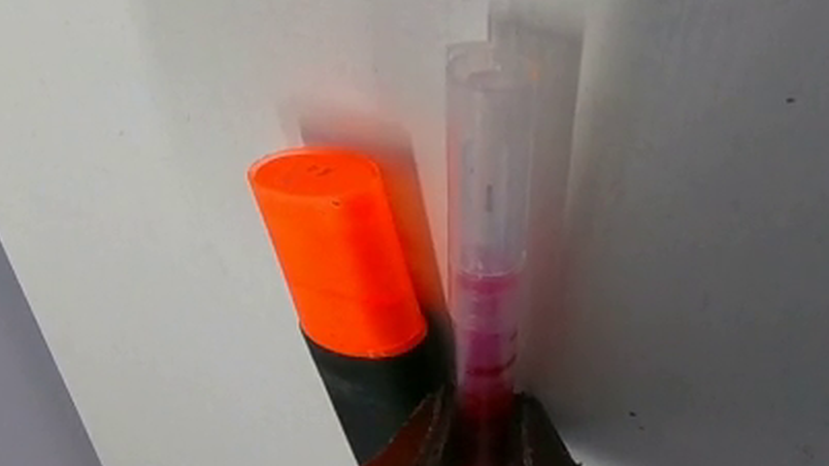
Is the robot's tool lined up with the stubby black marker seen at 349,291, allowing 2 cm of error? no
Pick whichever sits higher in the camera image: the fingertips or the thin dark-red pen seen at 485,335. the thin dark-red pen seen at 485,335
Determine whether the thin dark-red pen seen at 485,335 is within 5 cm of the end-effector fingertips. yes
